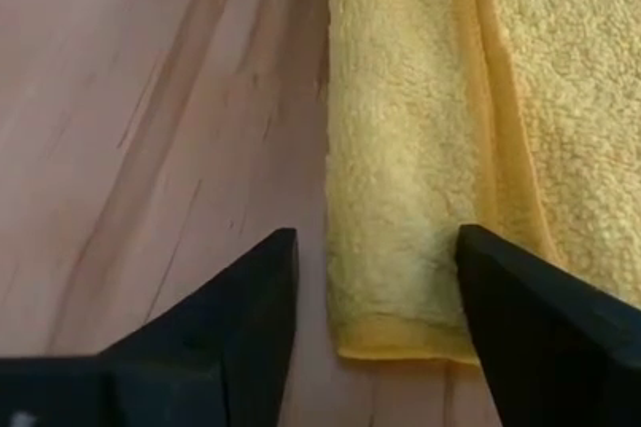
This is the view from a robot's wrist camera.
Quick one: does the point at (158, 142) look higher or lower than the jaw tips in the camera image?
In the camera image, the point at (158, 142) appears higher than the jaw tips.

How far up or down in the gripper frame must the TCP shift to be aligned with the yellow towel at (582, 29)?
Go 41 millimetres up.

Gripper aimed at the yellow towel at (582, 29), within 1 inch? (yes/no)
no

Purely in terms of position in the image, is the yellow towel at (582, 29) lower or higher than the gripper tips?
In the image, the yellow towel at (582, 29) appears higher than the gripper tips.

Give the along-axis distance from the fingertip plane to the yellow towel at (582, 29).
That'd be 44 millimetres.

